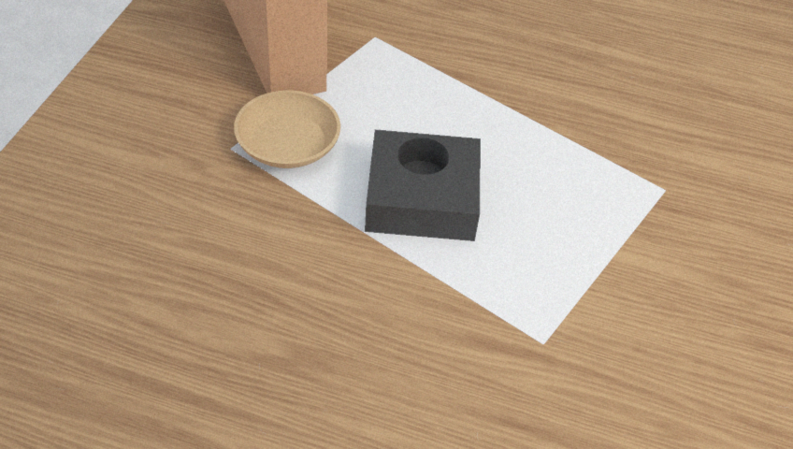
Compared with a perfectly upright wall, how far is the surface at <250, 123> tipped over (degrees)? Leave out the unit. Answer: 40
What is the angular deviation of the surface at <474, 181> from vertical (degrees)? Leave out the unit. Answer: 89
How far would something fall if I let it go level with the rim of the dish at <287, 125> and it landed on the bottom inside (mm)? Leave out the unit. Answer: 17
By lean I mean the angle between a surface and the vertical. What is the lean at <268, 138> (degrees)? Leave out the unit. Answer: 90
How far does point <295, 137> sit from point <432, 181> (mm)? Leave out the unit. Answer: 147
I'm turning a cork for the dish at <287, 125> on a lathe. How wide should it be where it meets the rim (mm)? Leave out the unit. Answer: 88
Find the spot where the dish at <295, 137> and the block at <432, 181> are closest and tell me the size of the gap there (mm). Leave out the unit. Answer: 31
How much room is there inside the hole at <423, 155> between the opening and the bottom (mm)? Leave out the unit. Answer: 28
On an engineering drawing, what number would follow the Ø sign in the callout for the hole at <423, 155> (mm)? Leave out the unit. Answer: 44
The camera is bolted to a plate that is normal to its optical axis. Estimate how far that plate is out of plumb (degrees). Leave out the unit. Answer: 49
